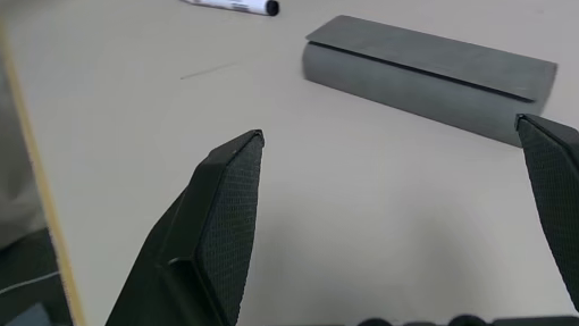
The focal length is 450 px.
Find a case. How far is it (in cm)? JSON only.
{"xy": [431, 77], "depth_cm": 24.5}
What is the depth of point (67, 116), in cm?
28.2
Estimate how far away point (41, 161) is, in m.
0.251
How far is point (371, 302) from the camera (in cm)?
17.9
